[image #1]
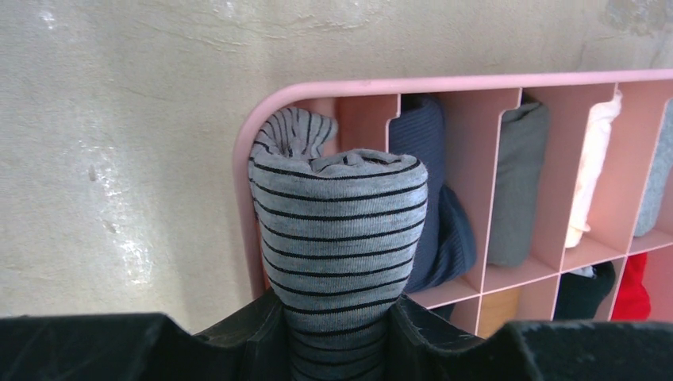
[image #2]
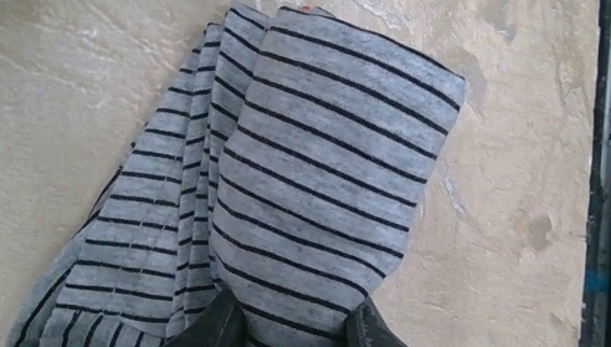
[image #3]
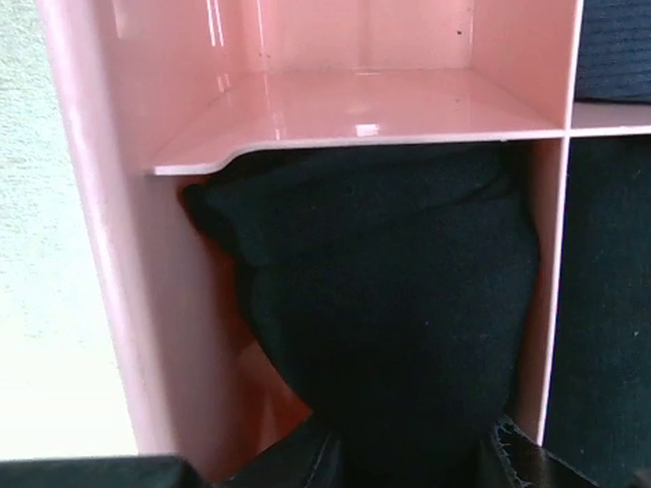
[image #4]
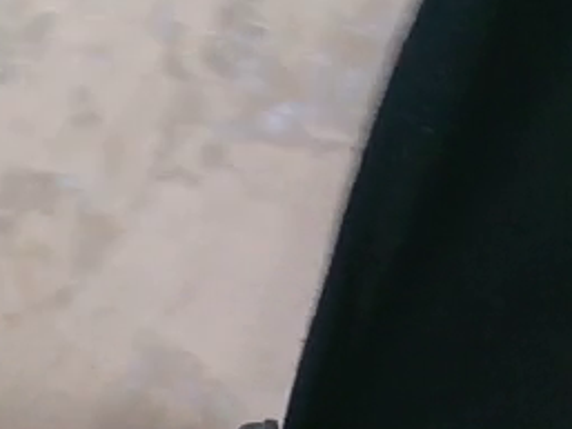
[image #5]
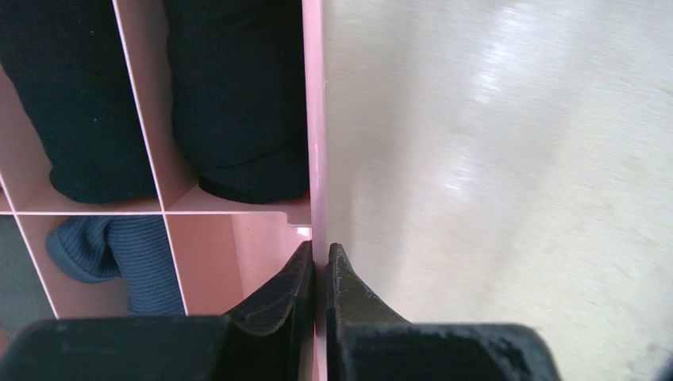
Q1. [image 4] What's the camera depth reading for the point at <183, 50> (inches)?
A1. 22.6

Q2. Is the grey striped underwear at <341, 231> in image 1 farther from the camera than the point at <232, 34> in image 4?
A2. no

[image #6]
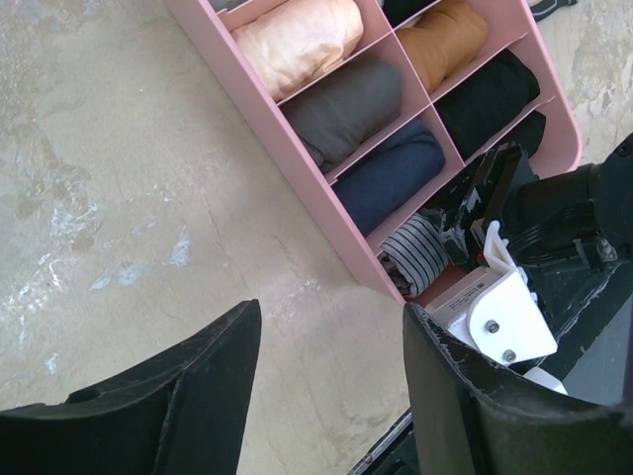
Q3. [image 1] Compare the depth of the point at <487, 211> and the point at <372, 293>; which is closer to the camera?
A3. point at <372, 293>

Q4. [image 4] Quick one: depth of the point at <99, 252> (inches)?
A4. 22.6

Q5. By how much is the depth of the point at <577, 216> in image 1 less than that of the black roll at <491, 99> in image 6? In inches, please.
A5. 4.7

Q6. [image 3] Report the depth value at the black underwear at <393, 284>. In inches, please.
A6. 3.8

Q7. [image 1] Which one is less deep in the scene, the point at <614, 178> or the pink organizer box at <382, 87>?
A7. pink organizer box at <382, 87>

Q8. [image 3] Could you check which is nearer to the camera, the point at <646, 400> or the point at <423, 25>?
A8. point at <646, 400>

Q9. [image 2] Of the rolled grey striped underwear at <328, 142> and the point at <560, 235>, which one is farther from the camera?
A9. point at <560, 235>

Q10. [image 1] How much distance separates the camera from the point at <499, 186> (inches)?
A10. 7.5

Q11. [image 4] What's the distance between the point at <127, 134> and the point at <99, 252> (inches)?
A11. 2.8

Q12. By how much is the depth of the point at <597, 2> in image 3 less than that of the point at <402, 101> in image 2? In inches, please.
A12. 0.9

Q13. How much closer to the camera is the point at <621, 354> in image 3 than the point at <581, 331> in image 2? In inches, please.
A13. 4.0

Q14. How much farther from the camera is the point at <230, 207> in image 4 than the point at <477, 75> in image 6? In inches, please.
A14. 7.9

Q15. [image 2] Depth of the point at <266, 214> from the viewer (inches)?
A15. 4.6

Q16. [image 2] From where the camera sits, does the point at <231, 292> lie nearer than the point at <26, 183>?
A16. yes

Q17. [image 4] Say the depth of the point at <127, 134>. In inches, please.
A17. 22.8

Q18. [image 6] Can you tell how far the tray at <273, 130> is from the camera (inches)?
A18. 11.2

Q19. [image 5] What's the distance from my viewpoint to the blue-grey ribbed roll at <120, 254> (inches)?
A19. 7.1

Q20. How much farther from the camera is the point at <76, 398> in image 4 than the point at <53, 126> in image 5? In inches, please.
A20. 16.1

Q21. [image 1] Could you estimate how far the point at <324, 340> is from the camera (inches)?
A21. 3.9

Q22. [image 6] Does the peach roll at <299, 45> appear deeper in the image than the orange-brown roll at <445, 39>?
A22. no

